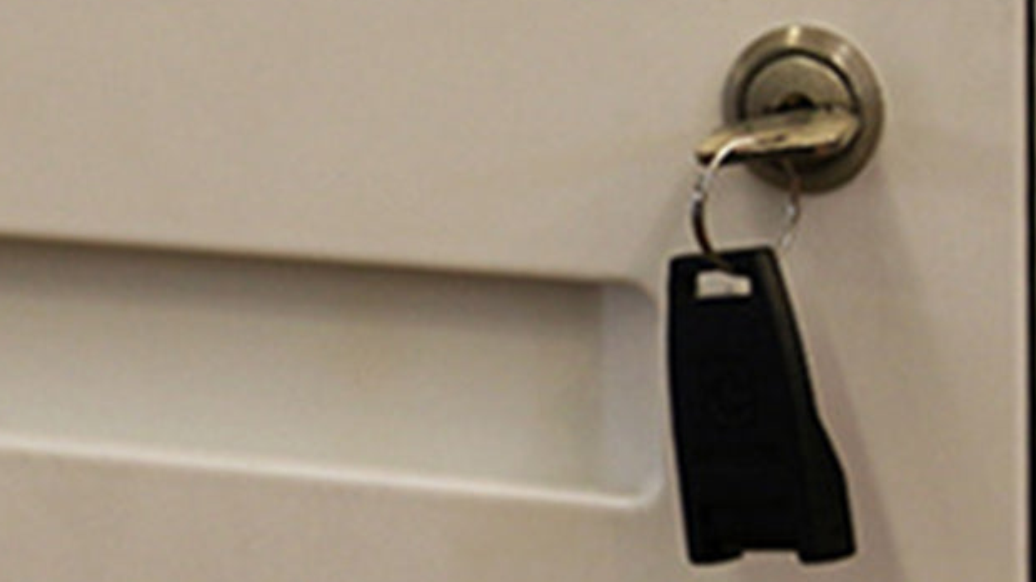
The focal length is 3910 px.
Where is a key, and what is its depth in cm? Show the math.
Position in the image: (748, 417)
Opposite edges: (711, 257), (778, 547)
Size in pixels = sqrt((778 - 711)^2 + (547 - 257)^2) = 298 px
Real size: about 4.2 cm
Depth = focal length * real size / size in pixels = 3910 * 4.2 / 298 = 55.1 cm
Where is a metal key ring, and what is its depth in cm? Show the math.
Position in the image: (708, 189)
Opposite edges: (689, 215), (799, 182)
Size in pixels = sqrt((799 - 689)^2 + (215 - 182)^2) = 115 px
Real size: about 1.6 cm
Depth = focal length * real size / size in pixels = 3910 * 1.6 / 115 = 54.4 cm
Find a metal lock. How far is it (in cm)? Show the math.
Position in the image: (799, 109)
Opposite edges: (698, 147), (876, 80)
Size in pixels = sqrt((876 - 698)^2 + (147 - 80)^2) = 190 px
Real size: about 2.7 cm
Depth = focal length * real size / size in pixels = 3910 * 2.7 / 190 = 55.6 cm
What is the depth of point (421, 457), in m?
0.596
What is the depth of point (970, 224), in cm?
54.7
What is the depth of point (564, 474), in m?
0.590
